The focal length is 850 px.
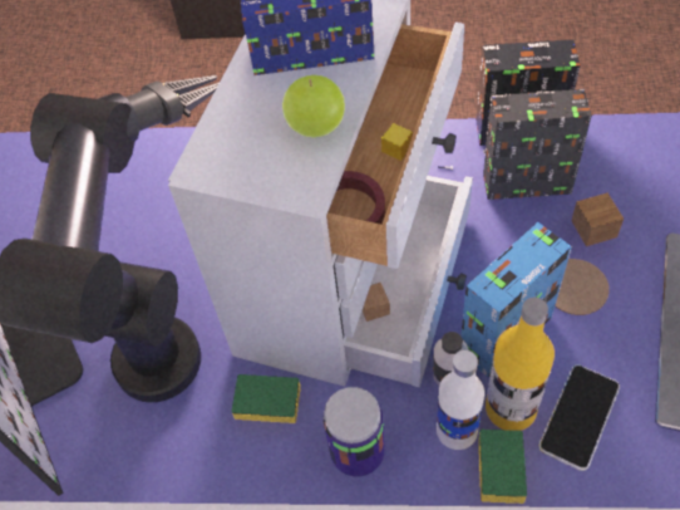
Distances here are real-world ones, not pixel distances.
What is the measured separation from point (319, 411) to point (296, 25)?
59.0 cm

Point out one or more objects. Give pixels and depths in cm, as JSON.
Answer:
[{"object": "block", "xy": [375, 303], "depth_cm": 133.7}, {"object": "phone", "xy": [579, 417], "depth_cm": 126.9}, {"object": "box", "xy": [510, 288], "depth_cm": 116.7}, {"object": "sponge", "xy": [502, 466], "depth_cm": 121.0}]

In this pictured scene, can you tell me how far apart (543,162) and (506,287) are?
336mm

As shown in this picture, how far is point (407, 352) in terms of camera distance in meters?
1.333

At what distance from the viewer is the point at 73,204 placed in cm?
107.1

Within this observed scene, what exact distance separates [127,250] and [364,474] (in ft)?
1.894

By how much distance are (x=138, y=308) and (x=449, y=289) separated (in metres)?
0.521

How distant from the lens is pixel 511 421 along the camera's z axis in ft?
4.076

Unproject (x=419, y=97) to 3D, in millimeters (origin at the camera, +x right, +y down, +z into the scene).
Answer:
(111, -219, 1182)

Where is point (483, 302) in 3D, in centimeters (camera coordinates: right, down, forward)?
(19.4, 6.3, 116.5)

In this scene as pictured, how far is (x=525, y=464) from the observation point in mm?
1210

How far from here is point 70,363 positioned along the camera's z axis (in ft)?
4.491

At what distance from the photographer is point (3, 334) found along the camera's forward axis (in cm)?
131.2

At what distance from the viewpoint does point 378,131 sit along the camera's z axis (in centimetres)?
115.4

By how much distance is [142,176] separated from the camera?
5.189 ft
